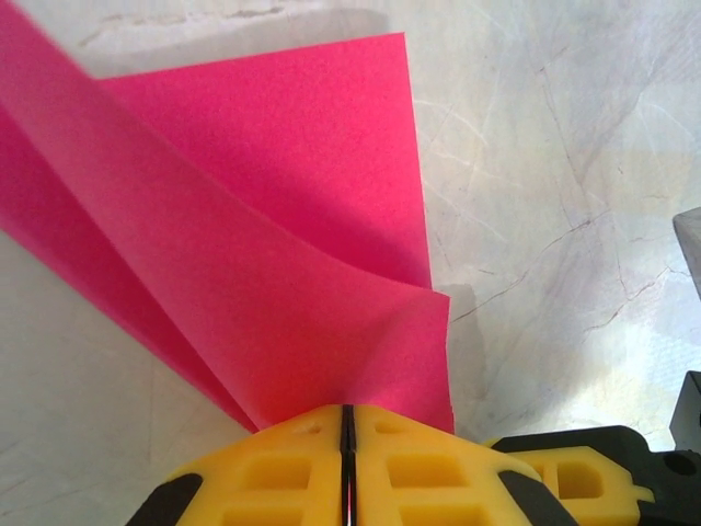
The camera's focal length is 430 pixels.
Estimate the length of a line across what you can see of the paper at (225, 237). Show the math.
Real span ≈ 6.3 cm
Endpoints: (225, 409), (227, 61)
Span in the image = sqrt((227 - 225)^2 + (409 - 61)^2) = 348 px
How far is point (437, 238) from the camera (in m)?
0.107
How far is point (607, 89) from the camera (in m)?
0.133
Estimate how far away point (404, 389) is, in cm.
10.5
